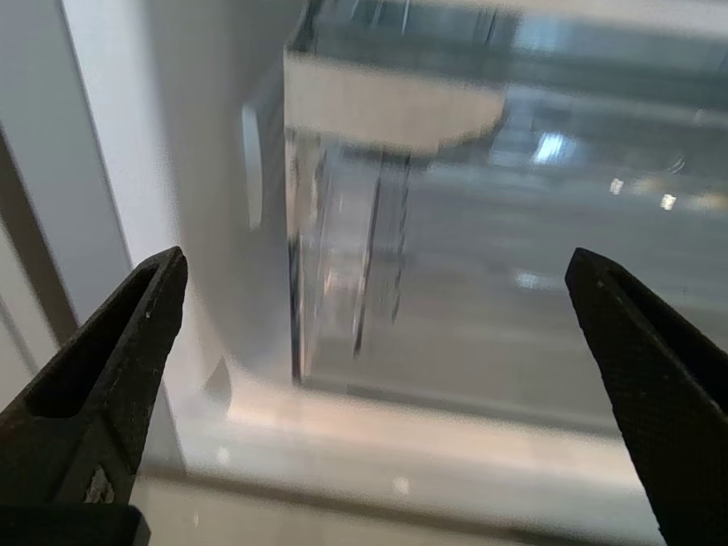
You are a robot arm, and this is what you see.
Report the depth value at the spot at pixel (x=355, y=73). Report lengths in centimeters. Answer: roughly 13.1 centimeters
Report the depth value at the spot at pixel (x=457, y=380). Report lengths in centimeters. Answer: roughly 20.7 centimeters
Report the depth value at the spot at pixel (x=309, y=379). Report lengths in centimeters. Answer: roughly 21.2 centimeters
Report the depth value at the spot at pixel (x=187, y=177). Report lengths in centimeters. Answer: roughly 15.3 centimeters
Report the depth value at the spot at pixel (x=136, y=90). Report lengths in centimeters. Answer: roughly 13.1 centimeters
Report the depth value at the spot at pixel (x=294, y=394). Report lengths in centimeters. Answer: roughly 21.5 centimeters
